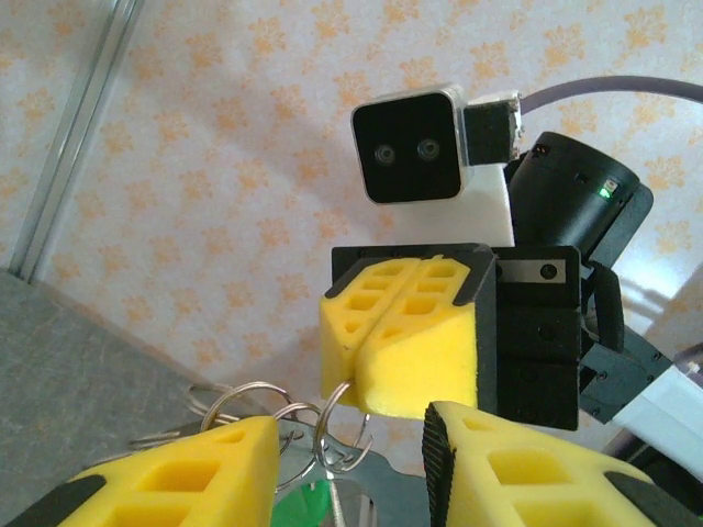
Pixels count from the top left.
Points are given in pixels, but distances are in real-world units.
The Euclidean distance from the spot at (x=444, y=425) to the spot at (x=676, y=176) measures 686 mm.
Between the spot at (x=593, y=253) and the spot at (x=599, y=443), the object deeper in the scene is the spot at (x=599, y=443).
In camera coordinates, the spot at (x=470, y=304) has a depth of 119 mm.
